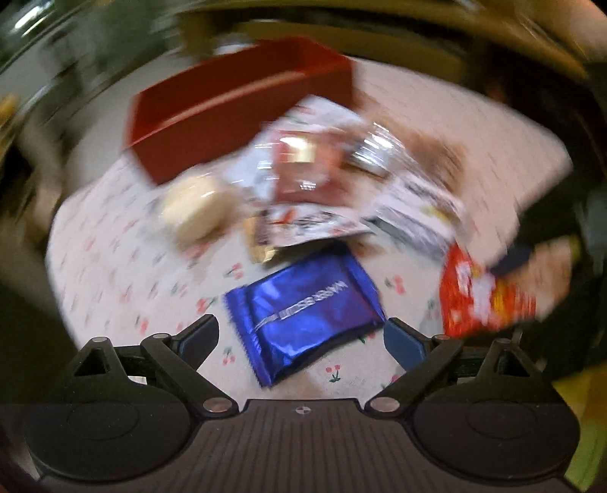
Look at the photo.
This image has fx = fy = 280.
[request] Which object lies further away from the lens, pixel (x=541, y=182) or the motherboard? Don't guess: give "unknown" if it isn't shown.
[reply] unknown
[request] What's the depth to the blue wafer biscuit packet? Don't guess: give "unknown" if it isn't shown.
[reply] About 19.8 cm.
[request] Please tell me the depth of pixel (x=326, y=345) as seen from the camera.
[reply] About 18.8 cm.
